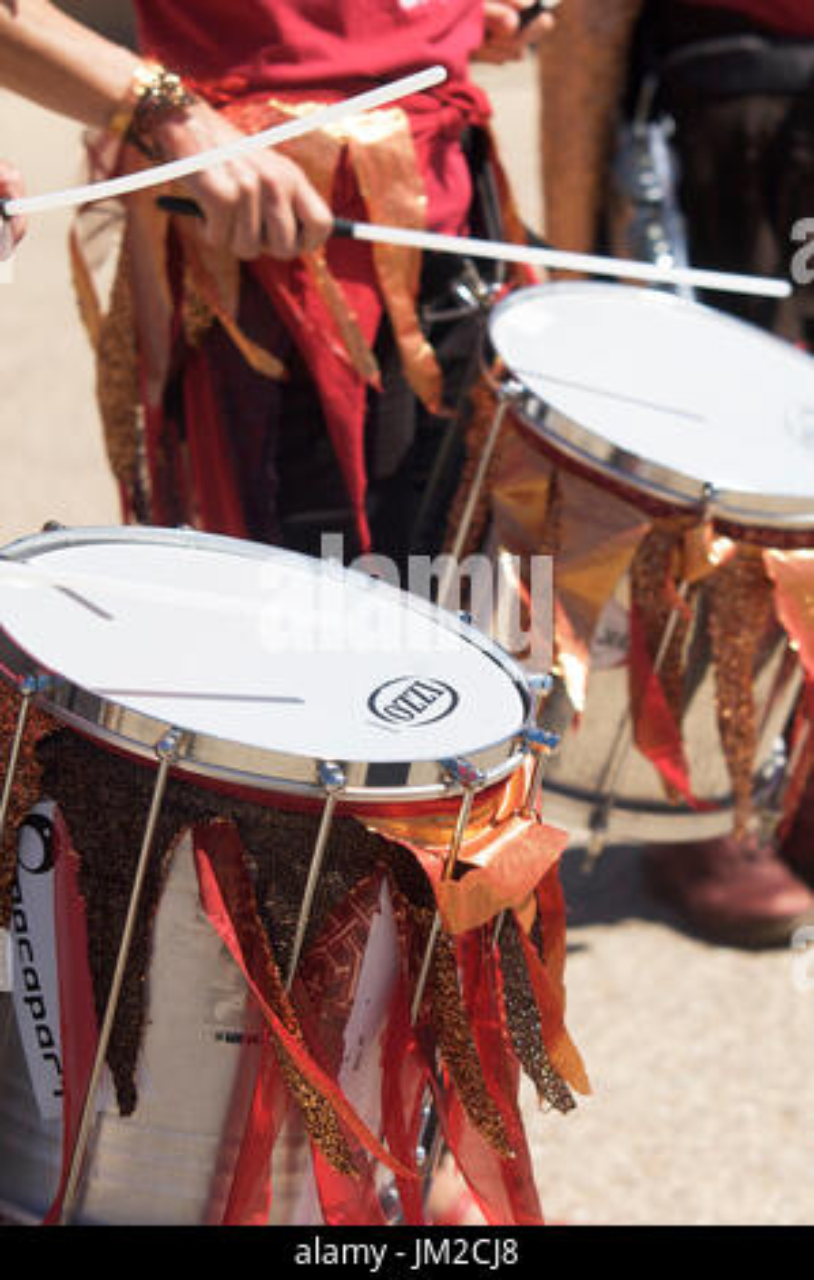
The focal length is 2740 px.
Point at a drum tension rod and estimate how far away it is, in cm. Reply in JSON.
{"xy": [121, 968], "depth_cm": 148.2}
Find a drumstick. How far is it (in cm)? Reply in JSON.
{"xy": [564, 257], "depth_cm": 184.2}
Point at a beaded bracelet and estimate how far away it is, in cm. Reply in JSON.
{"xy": [148, 102], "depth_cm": 174.8}
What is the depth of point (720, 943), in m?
2.374
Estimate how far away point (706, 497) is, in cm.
179.4
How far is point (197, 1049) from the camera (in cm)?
151.0
